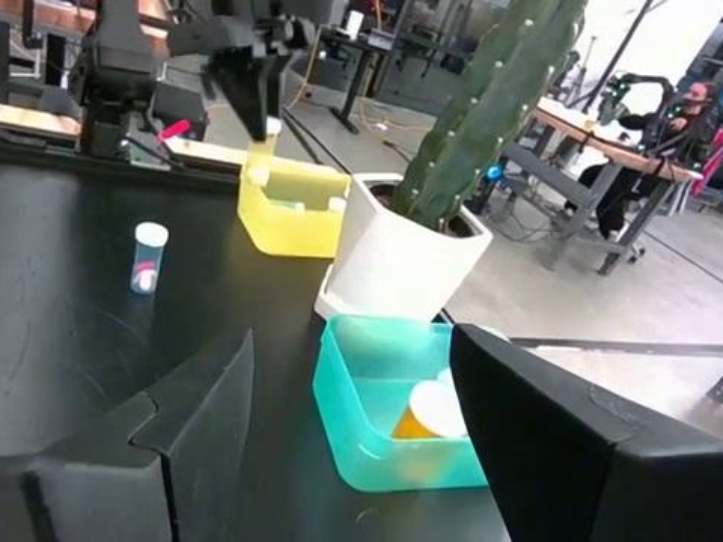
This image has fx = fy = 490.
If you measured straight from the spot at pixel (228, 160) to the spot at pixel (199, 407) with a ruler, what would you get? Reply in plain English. The spot at pixel (199, 407) lies at a distance from the spot at pixel (228, 160) of about 27.8 in.
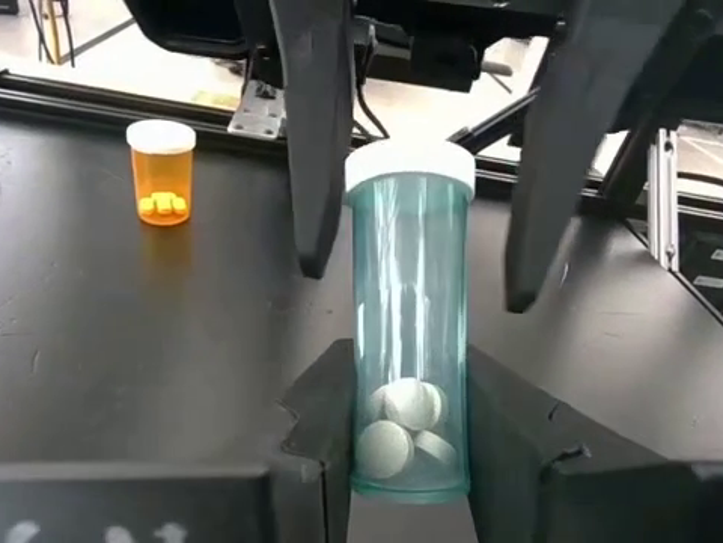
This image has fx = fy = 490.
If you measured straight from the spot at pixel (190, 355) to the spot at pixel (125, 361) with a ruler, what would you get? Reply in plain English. The spot at pixel (125, 361) lies at a distance from the spot at pixel (190, 355) of about 1.4 in.
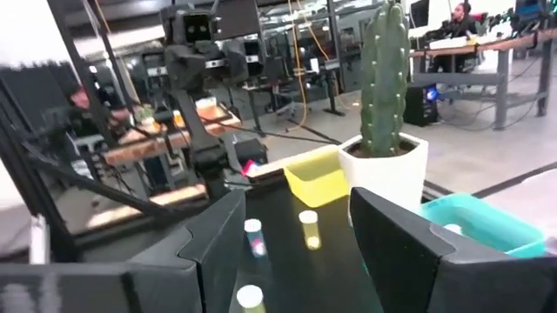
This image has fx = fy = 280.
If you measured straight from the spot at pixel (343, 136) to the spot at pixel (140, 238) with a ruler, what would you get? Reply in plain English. The spot at pixel (140, 238) lies at a distance from the spot at pixel (343, 136) of about 119.6 in.
